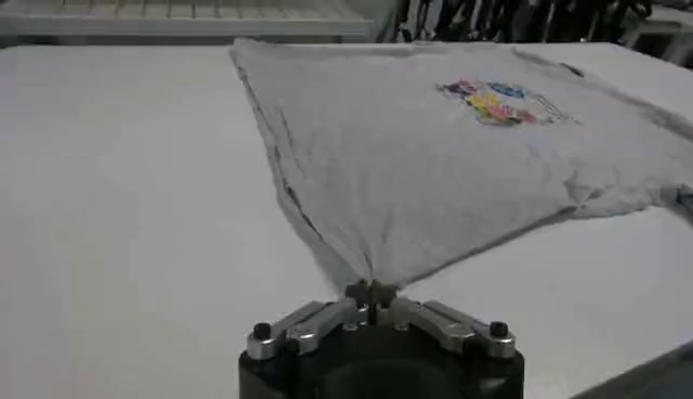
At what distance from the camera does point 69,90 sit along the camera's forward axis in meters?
0.406

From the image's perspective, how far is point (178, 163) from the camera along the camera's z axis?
321 millimetres

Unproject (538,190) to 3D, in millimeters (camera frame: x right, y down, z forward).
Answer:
(182, -13, 339)

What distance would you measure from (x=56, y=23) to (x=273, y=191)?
857mm

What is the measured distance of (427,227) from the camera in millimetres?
285

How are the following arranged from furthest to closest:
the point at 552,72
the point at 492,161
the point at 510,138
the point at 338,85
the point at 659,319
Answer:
the point at 552,72
the point at 338,85
the point at 510,138
the point at 492,161
the point at 659,319

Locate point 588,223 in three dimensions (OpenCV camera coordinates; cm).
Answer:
(21.2, 1.7, 31.3)

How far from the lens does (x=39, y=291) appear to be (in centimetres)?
21.1

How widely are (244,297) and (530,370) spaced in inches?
6.84

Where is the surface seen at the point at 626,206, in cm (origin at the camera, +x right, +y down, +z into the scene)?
(26.1, 0.2, 33.1)

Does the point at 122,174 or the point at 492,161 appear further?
the point at 492,161

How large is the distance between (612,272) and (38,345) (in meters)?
0.375

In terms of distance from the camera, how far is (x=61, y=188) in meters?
0.280

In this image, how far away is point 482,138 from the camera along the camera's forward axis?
0.413m

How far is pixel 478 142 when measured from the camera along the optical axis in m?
0.404

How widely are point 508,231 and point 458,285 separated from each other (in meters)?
0.077

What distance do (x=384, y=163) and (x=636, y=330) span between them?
0.229m

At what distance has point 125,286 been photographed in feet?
0.719

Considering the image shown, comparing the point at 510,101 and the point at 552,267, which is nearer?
the point at 552,267

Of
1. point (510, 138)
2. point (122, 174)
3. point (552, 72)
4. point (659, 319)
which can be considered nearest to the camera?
point (659, 319)

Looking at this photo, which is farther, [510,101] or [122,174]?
[510,101]

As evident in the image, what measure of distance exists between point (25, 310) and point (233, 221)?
0.418ft

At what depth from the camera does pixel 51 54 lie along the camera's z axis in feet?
1.565
